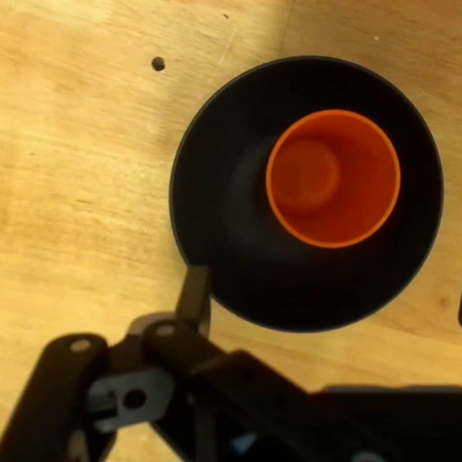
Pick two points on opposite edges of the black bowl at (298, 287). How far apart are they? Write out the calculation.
True size ≈ 17.7 cm
Opposite edges: (223, 87), (391, 299)
Size in the image = sqrt((391 - 223)^2 + (299 - 87)^2) = 270 px
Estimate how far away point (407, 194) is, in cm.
32.1
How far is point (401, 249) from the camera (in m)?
0.323
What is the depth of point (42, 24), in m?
0.322
